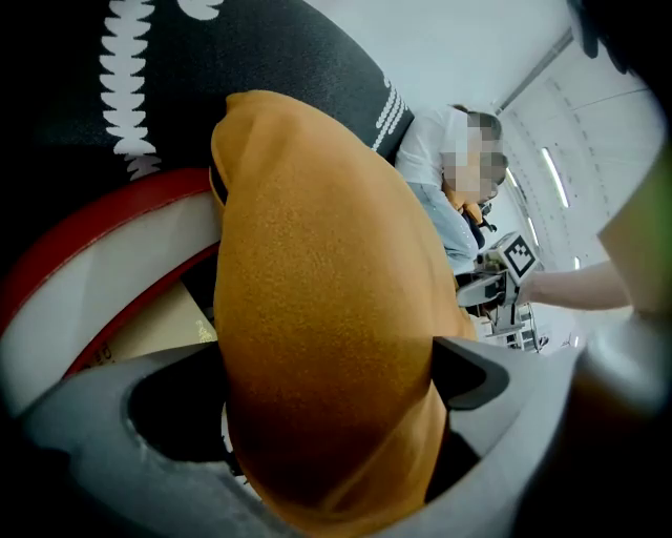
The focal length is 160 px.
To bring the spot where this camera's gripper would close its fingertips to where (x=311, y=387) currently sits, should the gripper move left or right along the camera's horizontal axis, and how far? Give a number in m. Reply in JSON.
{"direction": "left", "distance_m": 0.019}

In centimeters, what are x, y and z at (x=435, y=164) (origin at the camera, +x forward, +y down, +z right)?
(59.2, -47.2, 45.7)

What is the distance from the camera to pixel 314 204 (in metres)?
0.069

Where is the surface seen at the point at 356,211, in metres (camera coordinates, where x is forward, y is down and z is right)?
(0.072, -0.026, 0.009)

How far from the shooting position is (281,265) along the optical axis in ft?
0.208

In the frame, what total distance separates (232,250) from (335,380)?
0.074 metres

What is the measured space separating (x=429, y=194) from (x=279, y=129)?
76.3 cm

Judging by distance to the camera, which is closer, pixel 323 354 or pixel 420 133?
pixel 323 354

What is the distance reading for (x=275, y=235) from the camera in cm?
6.5

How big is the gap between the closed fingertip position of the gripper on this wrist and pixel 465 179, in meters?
0.911

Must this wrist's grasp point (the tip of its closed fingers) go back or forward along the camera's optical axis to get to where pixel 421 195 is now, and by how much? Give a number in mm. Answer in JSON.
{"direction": "forward", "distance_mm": 539}

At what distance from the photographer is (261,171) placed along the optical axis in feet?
0.229

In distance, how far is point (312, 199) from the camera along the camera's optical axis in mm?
69

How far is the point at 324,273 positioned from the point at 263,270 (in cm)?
2.6

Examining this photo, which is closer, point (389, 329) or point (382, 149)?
point (389, 329)

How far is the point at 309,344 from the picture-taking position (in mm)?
60

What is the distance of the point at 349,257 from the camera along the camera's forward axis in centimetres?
6.8

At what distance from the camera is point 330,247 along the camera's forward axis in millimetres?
67

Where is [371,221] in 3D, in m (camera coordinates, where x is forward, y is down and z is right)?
(0.073, -0.021, 0.016)

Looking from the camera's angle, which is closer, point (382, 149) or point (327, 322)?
point (327, 322)

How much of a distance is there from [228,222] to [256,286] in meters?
0.038

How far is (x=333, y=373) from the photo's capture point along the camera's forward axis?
60 mm

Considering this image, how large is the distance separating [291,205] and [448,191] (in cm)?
88.3

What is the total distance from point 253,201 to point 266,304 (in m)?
0.048

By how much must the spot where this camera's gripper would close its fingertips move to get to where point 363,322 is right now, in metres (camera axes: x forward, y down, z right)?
(-0.046, -0.030, 0.004)
